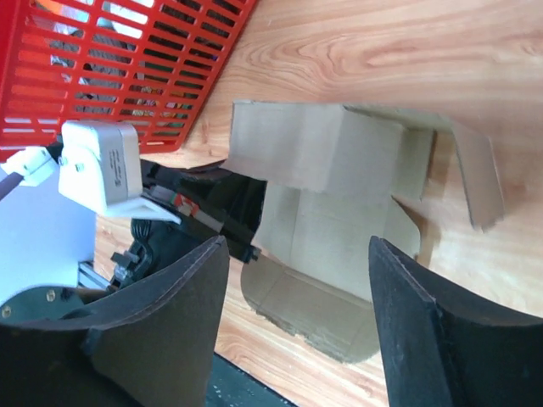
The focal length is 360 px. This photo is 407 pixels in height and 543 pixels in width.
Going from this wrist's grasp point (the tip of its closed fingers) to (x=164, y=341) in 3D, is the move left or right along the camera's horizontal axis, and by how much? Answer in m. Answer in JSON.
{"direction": "left", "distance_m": 0.028}

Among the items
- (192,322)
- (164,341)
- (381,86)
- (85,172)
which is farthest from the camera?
(381,86)

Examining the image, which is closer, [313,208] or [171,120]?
[313,208]

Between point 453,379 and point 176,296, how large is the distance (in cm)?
6.2

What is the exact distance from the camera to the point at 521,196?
0.24m

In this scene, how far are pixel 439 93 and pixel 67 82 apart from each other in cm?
32.9

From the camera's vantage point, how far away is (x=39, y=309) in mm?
185

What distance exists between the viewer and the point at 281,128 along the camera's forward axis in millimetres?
260

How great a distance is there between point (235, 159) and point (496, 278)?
21.6 cm

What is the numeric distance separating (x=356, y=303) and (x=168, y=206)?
19.6cm

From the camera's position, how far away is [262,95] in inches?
16.22

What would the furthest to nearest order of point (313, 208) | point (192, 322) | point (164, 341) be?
point (313, 208)
point (192, 322)
point (164, 341)

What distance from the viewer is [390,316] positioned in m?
0.10

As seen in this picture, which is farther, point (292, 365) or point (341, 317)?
point (292, 365)

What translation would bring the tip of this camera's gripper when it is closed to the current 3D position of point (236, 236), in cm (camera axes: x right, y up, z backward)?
(-3.2, -0.9, -13.9)

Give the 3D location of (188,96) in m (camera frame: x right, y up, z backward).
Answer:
(-0.100, 0.131, -0.452)

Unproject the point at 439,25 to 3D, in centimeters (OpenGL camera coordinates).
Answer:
(13.4, 14.1, -27.7)

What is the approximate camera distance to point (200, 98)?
463mm

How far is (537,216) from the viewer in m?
0.24

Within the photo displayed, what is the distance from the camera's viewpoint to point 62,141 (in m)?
0.21

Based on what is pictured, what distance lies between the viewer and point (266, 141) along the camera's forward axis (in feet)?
0.88

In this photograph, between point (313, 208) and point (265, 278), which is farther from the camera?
point (265, 278)

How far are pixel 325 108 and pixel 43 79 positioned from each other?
25.8cm

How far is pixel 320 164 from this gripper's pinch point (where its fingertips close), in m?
0.10

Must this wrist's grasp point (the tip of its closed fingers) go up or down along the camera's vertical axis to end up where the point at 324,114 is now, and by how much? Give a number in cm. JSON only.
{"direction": "up", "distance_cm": 7.6}

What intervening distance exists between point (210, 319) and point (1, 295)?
75.2 cm

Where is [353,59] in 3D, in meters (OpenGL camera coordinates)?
(0.076, 0.134, -0.332)
